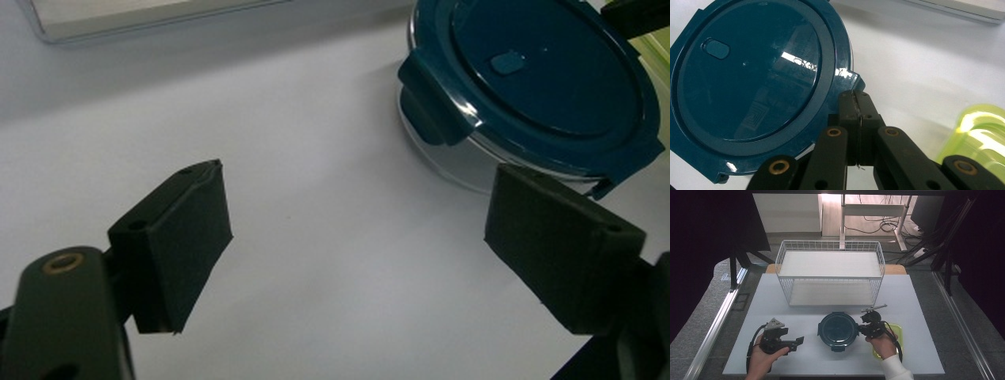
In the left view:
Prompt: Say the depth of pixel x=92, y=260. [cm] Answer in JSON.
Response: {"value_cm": 6.8}

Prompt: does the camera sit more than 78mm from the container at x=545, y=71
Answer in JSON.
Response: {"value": true}

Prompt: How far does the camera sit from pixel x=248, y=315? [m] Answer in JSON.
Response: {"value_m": 0.160}

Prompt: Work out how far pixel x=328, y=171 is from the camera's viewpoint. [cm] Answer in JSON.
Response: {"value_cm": 20.3}

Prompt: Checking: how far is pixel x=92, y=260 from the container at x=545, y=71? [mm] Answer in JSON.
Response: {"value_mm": 212}

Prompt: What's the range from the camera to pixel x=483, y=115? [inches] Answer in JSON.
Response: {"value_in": 6.2}

